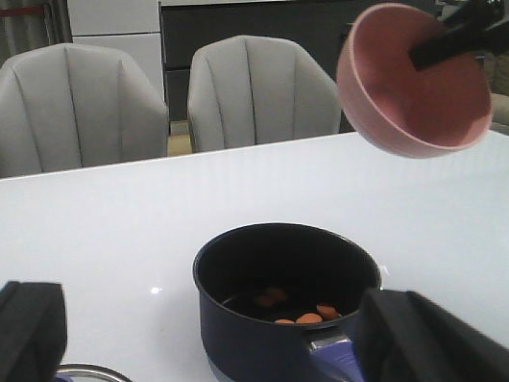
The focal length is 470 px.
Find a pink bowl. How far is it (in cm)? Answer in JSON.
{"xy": [433, 111], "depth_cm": 41.9}
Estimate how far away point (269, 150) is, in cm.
98.4
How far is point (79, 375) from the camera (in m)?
0.442
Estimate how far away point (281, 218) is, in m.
0.720
